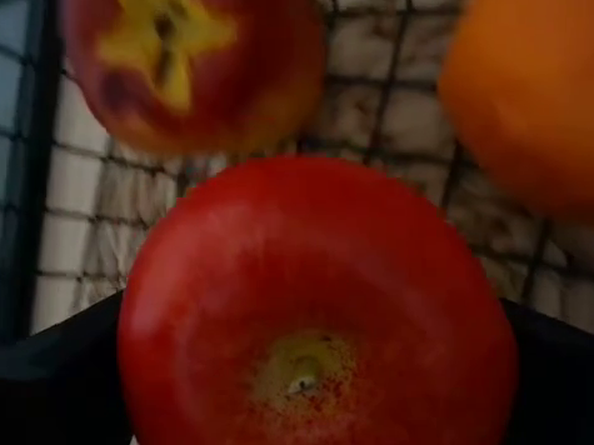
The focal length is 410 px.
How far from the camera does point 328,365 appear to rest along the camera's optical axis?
0.066 meters

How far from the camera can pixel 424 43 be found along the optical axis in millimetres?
141

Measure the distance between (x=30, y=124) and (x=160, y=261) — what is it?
23.6 cm

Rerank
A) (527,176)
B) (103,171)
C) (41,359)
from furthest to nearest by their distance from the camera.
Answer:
(103,171)
(527,176)
(41,359)

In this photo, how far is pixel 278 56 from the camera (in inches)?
4.07

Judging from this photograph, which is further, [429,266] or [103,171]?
[103,171]

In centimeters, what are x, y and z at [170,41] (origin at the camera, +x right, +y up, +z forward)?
(-2.9, 4.1, 9.1)

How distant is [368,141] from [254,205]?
91mm

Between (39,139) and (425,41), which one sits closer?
(425,41)

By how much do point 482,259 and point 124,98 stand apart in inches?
4.39

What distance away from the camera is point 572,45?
0.228 ft

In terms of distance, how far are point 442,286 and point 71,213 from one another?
22.9 centimetres

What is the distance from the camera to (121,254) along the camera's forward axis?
200 millimetres

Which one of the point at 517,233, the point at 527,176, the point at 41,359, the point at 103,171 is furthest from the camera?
the point at 103,171

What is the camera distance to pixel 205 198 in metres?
0.068

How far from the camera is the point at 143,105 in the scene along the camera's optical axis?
3.75 inches

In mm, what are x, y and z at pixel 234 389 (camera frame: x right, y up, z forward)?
(-10, -27, 64)

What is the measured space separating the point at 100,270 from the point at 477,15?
201 mm

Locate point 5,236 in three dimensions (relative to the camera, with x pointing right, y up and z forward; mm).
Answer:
(-186, -9, 244)

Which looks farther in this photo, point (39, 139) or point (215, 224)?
point (39, 139)

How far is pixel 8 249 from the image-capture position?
0.241 m

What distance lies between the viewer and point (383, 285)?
0.063 m

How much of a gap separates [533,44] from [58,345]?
0.095 meters
